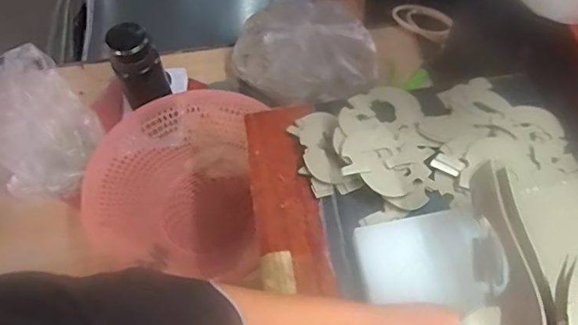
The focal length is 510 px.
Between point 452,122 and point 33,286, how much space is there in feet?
1.551

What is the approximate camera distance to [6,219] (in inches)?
34.46

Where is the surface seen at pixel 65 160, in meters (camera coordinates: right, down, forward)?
(-0.380, -0.004, 0.910)

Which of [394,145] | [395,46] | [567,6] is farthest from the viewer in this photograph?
[395,46]

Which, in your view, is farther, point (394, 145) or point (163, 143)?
point (163, 143)

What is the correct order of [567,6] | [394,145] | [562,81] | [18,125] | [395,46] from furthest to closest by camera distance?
[395,46] > [18,125] > [562,81] > [394,145] > [567,6]

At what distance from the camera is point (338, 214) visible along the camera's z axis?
579mm

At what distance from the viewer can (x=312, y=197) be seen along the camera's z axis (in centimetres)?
59.0

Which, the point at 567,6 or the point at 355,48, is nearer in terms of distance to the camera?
the point at 567,6

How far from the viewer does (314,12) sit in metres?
0.955

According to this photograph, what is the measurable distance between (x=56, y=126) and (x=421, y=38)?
2.384 ft

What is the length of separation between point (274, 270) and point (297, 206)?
88mm

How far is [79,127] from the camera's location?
915 millimetres

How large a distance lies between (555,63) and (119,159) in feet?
2.218

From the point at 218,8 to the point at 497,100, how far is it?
107.1 cm

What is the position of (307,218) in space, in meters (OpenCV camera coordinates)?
(0.022, 0.062, 0.583)

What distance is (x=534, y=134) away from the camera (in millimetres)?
612

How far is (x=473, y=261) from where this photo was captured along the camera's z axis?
19.60 inches

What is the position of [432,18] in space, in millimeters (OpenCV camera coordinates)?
(317, -318, 1095)

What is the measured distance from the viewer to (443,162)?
58.4cm

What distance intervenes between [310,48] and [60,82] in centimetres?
43.0

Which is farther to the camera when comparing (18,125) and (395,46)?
(395,46)

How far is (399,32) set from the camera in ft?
3.519
